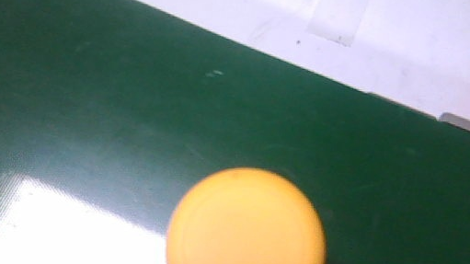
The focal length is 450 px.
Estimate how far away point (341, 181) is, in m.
0.188
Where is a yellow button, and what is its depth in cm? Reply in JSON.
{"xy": [247, 246], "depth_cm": 10.8}
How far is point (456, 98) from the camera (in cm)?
27.7
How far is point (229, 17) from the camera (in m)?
0.290
